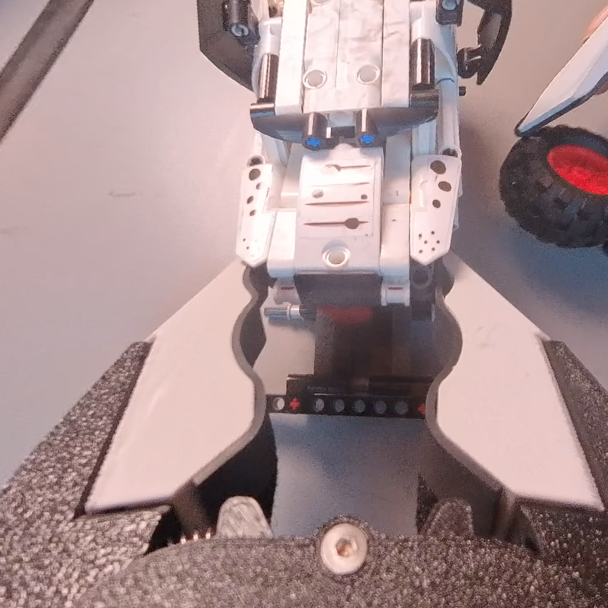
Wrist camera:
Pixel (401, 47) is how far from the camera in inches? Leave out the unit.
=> 4.5
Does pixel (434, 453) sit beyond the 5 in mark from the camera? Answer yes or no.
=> no
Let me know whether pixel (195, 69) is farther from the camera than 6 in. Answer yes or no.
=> yes
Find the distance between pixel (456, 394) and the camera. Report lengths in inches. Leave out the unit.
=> 3.0
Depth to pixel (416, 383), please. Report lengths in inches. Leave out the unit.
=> 5.7
